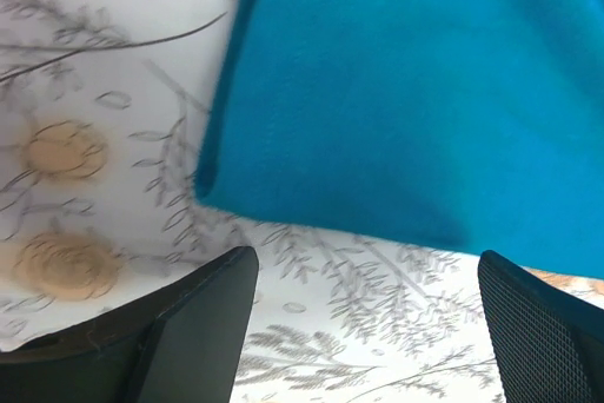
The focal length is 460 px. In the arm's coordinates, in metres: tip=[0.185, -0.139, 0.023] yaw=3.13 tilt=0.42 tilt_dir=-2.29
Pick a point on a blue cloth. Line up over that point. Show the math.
Blue cloth: at (522, 87)
Where the gripper would land: (354, 240)
Error right in the image ≈ 0.051 m
Error up in the image ≈ 0.051 m
Image right, in the arm's axes = (cos(yaw), sin(yaw)) = (cos(3.13), sin(3.13)) = (-1.000, 0.012)
Image up, in the arm's axes = (-sin(yaw), cos(yaw)) = (-0.012, -1.000)
Move = error right · image right + error up · image up = 0.051 · (-1.000, 0.012) + 0.051 · (-0.012, -1.000) = (-0.052, -0.050) m
Goal = tip + move = (0.185, -0.139) + (-0.052, -0.050) = (0.133, -0.189) m
Distance to move = √((-0.052)² + (-0.050)²) = 0.072 m
Already lined up (within 0.02 m)? 0.072 ≥ 0.02, so no
